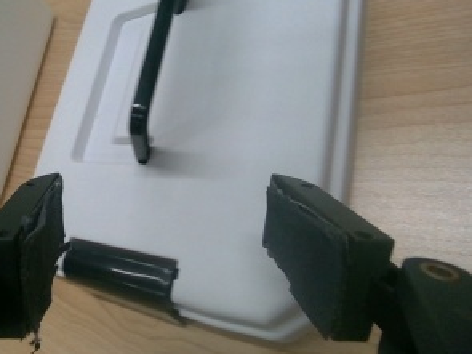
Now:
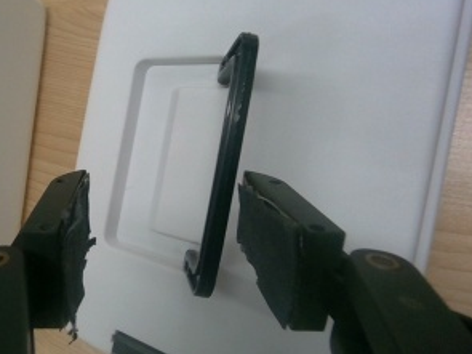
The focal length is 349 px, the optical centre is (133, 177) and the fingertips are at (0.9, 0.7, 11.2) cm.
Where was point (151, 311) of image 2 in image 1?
[118, 216]
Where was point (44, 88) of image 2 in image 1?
[43, 73]
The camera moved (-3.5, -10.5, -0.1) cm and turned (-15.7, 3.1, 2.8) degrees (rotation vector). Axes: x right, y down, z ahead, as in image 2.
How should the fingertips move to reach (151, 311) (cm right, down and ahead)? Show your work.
Same point in image 1: (118, 216)
Lens distortion: small
Without the rotation = (118, 216) rotated by (15.7, -3.1, -2.8) degrees = (98, 121)
Shift in y = 121 − 311 = -190 px
Pixels from centre = 121 − 177 = -56 px
Depth = (focal length × move down − pixels from centre × move ahead) ÷ shift = (349 × (-10.5) − (-56) × (-0.1)) ÷ (-190) = (-3664.5 − 5.6) ÷ (-190) = -3670.1 ÷ (-190) = 19.3 cm
Right of the camera = (x − centre x) × depth ÷ focal length = (151 − 133) × 19.3 ÷ 349 = 1.0 cm
Down from the camera = (y − centre y) × depth ÷ focal length = (311 − 177) × 19.3 ÷ 349 = 7.4 cm
Offset = (right, down, depth) − fingertips = (1.0, 7.4, 19.3) − (0.9, 0.7, 11.2) = (0.1, 6.7, 8.1) cm
If I closed now, would that point be between the fingertips? no
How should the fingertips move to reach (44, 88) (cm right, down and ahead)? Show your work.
Same point in image 1: (43, 73)
Lens distortion: small
Without the rotation = (43, 73) rotated by (15.7, -3.1, -2.8) degrees = (1, -41)
Shift in y = -41 − 88 = -129 px
Pixels from centre = -41 − 177 = -218 px
Depth = (focal length × move down − pixels from centre × move ahead) ÷ shift = (349 × (-10.5) − (-218) × (-0.1)) ÷ (-129) = (-3664.5 − 21.8) ÷ (-129) = -3686.3 ÷ (-129) = 28.6 cm
Right of the camera = (x − centre x) × depth ÷ focal length = (44 − 133) × 28.6 ÷ 349 = -7.3 cm
Down from the camera = (y − centre y) × depth ÷ focal length = (88 − 177) × 28.6 ÷ 349 = -7.3 cm
Offset = (right, down, depth) − fingertips = (-7.3, -7.3, 28.6) − (0.9, 0.7, 11.2) = (-8.2, -8.0, 17.4) cm
If I closed now, would that point be between the fingertips? no
